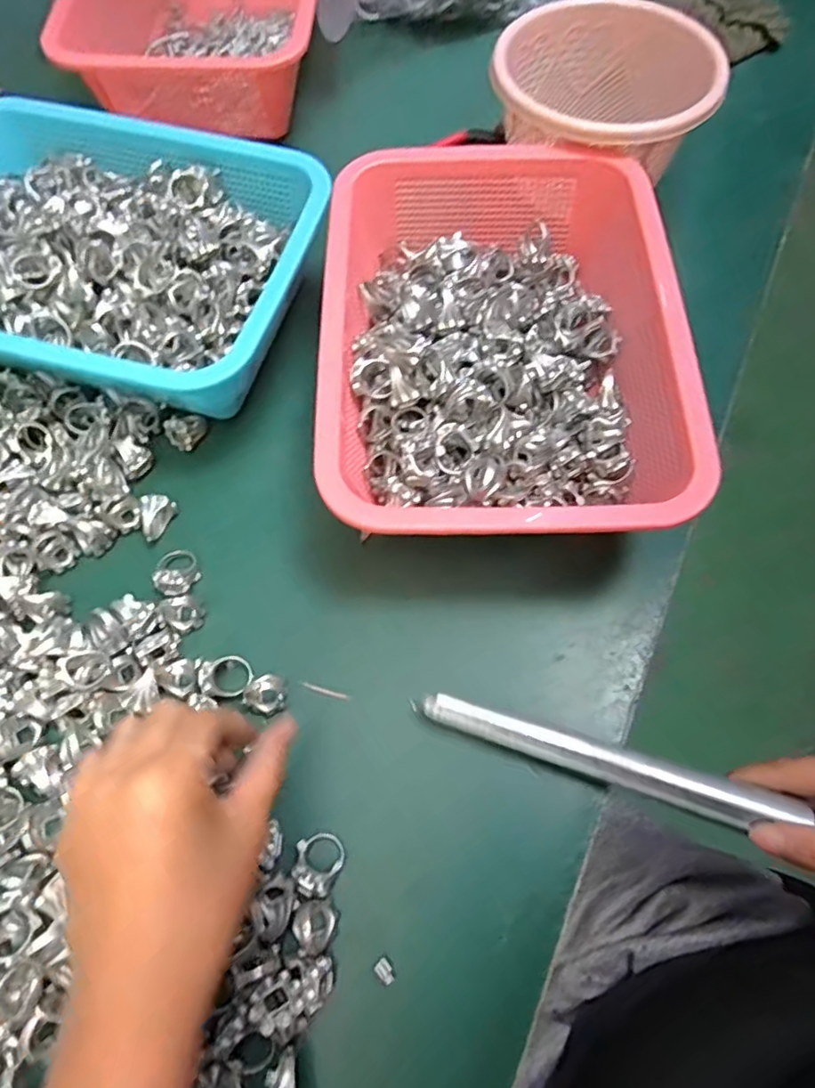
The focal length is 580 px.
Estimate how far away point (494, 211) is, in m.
0.313
